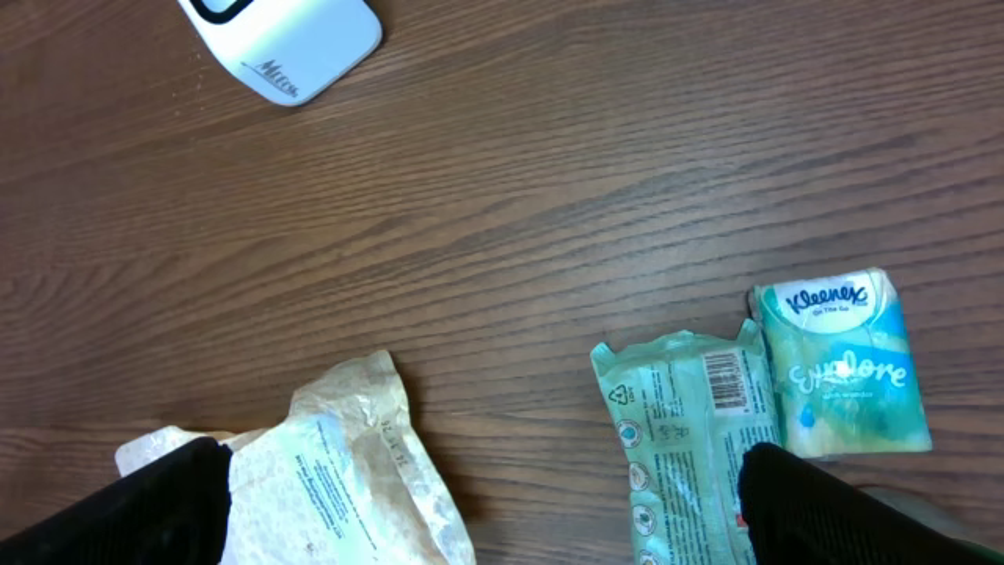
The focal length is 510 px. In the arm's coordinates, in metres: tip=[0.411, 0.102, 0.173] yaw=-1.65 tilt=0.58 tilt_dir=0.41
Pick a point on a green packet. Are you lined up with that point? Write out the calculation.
Green packet: at (684, 383)
Spot straight below the gripper: (597, 376)
Gap right in the image ≈ 0.039 m
Gap up in the image ≈ -0.001 m
Image right, in the arm's axes = (cos(yaw), sin(yaw)) = (cos(-1.65), sin(-1.65)) = (-0.079, -0.997)
Image up, in the arm's axes = (-sin(yaw), cos(yaw)) = (0.997, -0.079)
Move = gap right · image right + gap up · image up = 0.039 · (-0.079, -0.997) + (-0.001) · (0.997, -0.079) = (-0.004, -0.039) m
Target = tip + move = (0.411, 0.102) + (-0.004, -0.039) = (0.407, 0.063) m
Distance to move = √((-0.004)² + (-0.039)²) = 0.039 m
Lined up (within 0.02 m)? 0.039 ≥ 0.02, so no
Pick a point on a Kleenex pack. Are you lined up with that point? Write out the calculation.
Kleenex pack: at (832, 319)
Spot straight below the gripper: (597, 376)
Gap right in the image ≈ 0.098 m
Gap up in the image ≈ 0.028 m
Image right, in the arm's axes = (cos(yaw), sin(yaw)) = (cos(-1.65), sin(-1.65)) = (-0.079, -0.997)
Image up, in the arm's axes = (-sin(yaw), cos(yaw)) = (0.997, -0.079)
Move = gap right · image right + gap up · image up = 0.098 · (-0.079, -0.997) + 0.028 · (0.997, -0.079) = (0.020, -0.100) m
Target = tip + move = (0.411, 0.102) + (0.020, -0.100) = (0.431, 0.002) m
Distance to move = √(0.020² + (-0.100)²) = 0.102 m
Lined up (within 0.02 m)? 0.102 ≥ 0.02, so no
